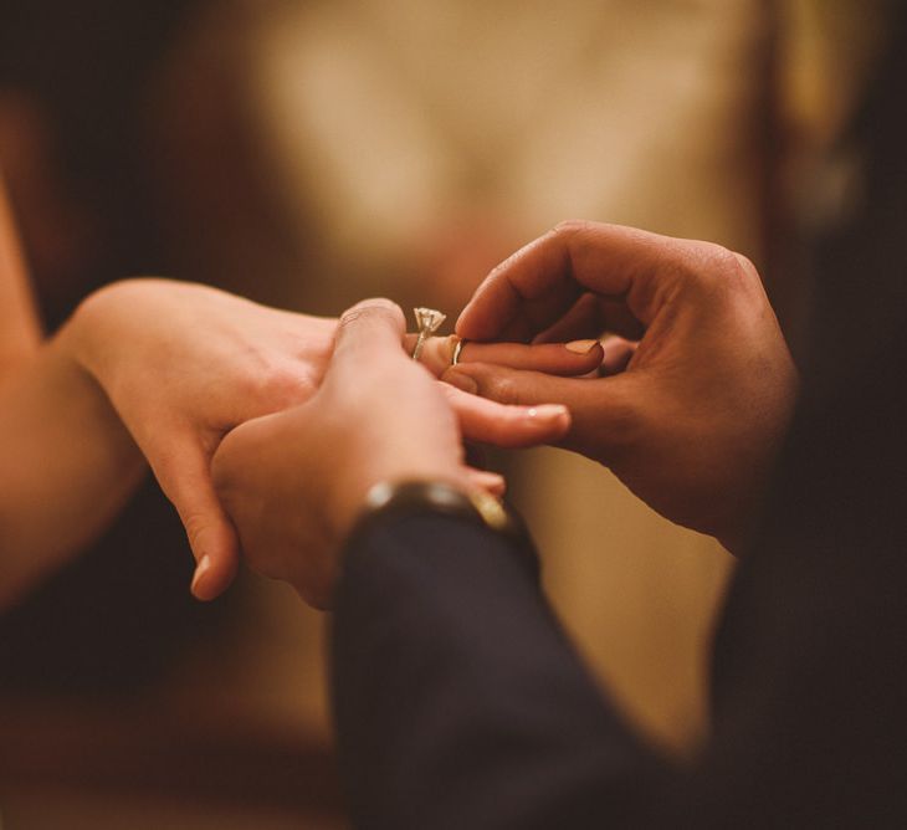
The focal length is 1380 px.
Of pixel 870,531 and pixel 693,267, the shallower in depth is pixel 870,531.
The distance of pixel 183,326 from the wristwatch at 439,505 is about 31 cm.
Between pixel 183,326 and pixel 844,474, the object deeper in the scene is pixel 183,326.
